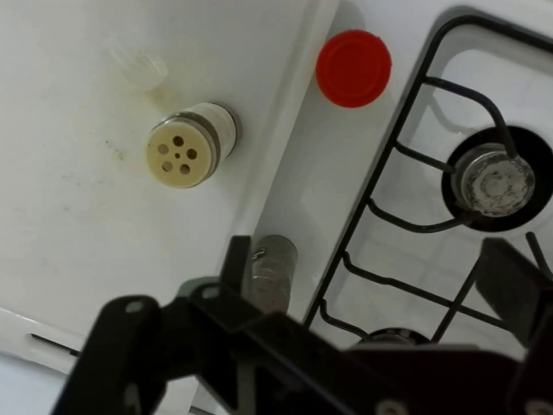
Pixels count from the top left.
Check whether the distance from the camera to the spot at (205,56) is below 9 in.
No.
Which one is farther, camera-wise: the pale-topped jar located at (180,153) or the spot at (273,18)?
The spot at (273,18).
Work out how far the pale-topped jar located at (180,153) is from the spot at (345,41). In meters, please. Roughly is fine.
0.12 m.
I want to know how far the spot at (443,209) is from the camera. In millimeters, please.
396 mm.
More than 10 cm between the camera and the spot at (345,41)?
Yes.
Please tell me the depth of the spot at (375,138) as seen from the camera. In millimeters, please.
372 mm.
